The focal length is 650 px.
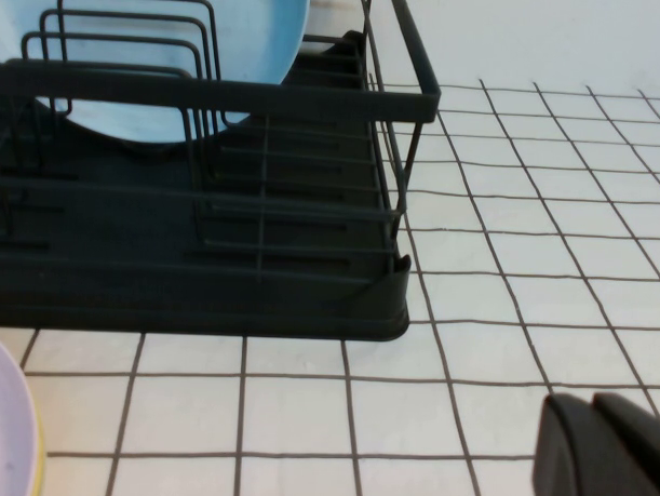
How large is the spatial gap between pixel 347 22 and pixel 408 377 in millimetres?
312

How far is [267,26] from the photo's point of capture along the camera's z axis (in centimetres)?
40.2

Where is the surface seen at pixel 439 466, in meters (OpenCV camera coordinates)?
(0.051, 0.102, 0.305)

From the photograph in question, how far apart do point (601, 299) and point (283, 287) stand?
0.201 metres

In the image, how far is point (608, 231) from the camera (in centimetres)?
46.5

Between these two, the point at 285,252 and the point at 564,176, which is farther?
the point at 564,176

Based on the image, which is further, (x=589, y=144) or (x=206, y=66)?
(x=589, y=144)

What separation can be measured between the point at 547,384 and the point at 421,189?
0.178 m

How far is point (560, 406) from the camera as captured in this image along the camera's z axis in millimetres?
107

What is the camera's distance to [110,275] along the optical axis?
1.147 ft

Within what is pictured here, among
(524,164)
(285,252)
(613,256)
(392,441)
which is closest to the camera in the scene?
(392,441)

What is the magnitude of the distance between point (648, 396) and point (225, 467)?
0.227 meters

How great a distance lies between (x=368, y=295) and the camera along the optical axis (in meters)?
0.358

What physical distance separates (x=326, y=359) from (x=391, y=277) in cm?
5.8

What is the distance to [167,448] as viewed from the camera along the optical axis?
11.54 inches

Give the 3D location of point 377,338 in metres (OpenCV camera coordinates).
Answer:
(0.026, 0.050, 0.359)

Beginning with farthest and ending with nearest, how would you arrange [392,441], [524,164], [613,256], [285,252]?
[524,164], [613,256], [285,252], [392,441]

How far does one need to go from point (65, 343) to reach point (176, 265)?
0.223 ft

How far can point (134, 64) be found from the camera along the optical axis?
15.87 inches

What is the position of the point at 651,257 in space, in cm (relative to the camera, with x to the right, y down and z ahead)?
(21.7, 0.7, 44.8)

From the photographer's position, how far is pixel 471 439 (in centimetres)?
31.9

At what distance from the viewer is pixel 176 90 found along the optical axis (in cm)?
24.7
